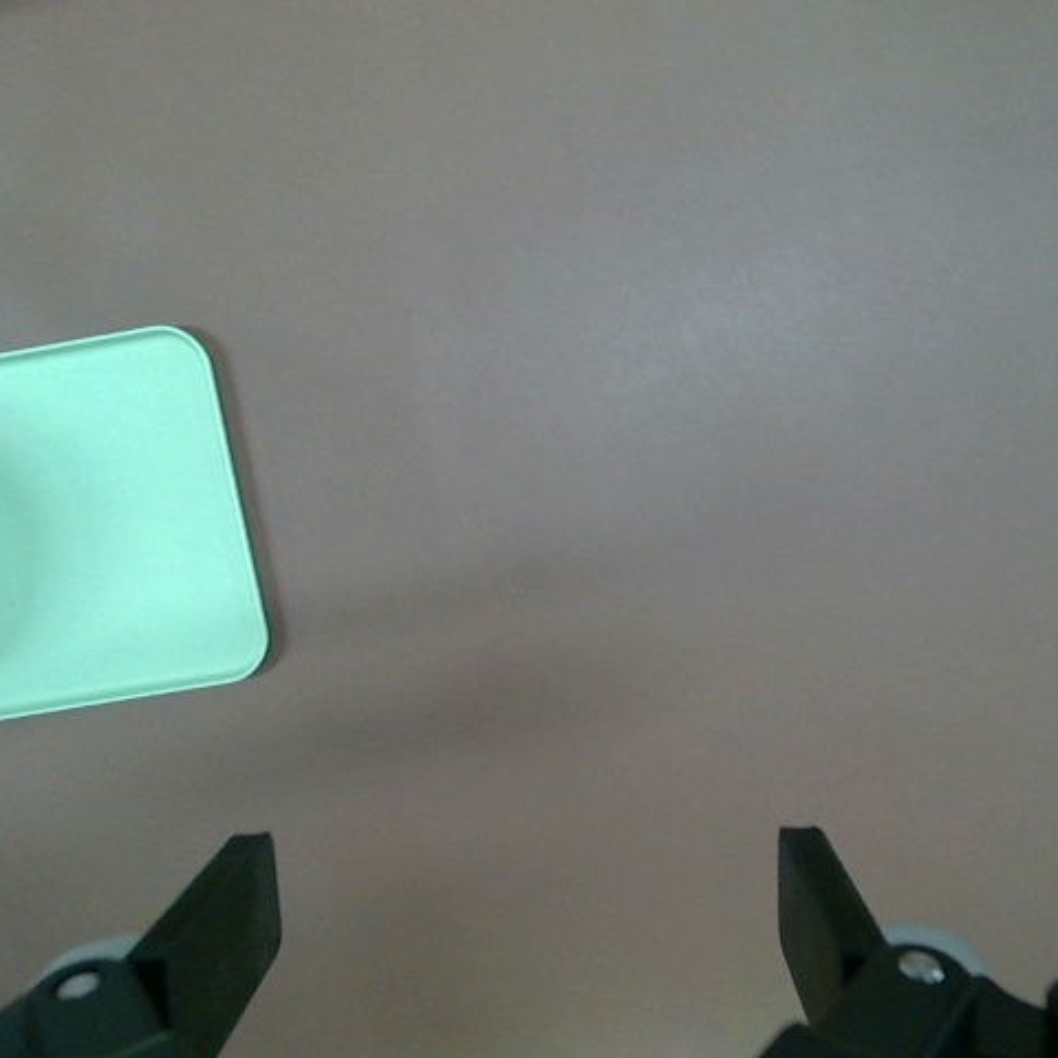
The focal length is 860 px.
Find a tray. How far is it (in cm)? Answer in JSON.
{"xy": [62, 552], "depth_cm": 63.1}
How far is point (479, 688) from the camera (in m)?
0.64
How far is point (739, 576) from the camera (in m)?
0.63
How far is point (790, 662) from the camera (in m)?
0.64
